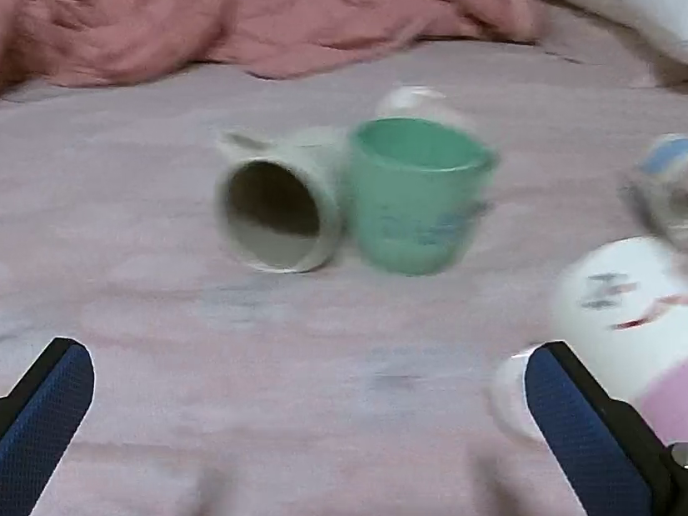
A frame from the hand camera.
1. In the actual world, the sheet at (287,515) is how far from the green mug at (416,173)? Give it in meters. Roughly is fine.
0.20 m
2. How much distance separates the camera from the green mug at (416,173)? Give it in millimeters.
300 mm
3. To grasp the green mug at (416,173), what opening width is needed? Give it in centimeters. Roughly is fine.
9 cm
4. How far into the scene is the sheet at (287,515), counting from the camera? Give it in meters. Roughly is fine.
0.17 m
